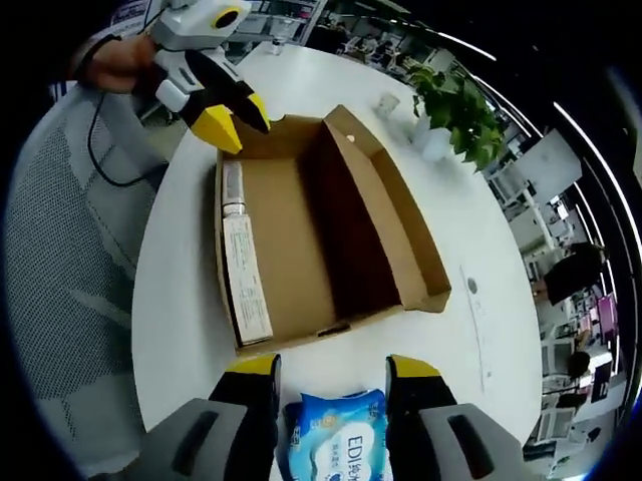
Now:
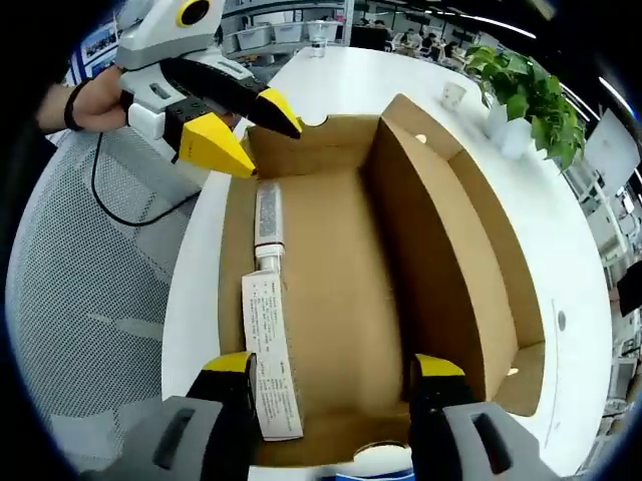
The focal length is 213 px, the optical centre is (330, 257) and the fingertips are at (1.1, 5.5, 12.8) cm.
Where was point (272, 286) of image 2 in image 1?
[245, 225]
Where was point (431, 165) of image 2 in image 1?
[357, 161]
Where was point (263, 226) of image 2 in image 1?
[229, 191]
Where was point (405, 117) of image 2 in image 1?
[342, 122]
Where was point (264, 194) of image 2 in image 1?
[229, 169]
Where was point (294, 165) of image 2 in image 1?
[251, 150]
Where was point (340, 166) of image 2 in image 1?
[286, 155]
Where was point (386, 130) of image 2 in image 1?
[326, 131]
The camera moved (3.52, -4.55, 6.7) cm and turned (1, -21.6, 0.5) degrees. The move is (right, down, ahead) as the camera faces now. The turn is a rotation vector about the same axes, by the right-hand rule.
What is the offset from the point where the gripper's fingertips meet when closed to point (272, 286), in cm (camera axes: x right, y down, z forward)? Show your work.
Match in image 1: (245, 225)
Lens distortion: too large to triangulate
Depth ≈ 14.1 cm
Right of the camera ≈ -4.0 cm
Down from the camera ≈ 2.0 cm
Offset = (right, down, depth) - fingertips = (-4.0, 2.0, 14.1) - (1.1, 5.5, 12.8) = (-5.1, -3.5, 1.3) cm
Is that point where the fingertips would close? no
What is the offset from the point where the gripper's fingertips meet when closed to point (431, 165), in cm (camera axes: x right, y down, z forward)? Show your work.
Match in image 1: (357, 161)
Lens distortion: too large to triangulate
Depth ≈ 20.3 cm
Right of the camera ≈ 11.3 cm
Down from the camera ≈ -10.2 cm
Offset = (right, down, depth) - fingertips = (11.3, -10.2, 20.3) - (1.1, 5.5, 12.8) = (10.2, -15.7, 7.5) cm
Is that point where the fingertips would close? no
